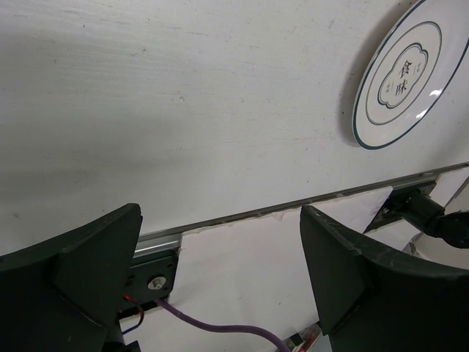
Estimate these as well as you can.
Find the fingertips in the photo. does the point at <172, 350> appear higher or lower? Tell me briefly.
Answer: The point at <172, 350> is lower in the photo.
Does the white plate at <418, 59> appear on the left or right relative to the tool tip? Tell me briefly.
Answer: Should be right.
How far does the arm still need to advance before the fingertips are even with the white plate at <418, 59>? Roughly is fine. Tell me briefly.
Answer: Still 23 cm.
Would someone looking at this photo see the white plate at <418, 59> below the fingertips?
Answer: No.
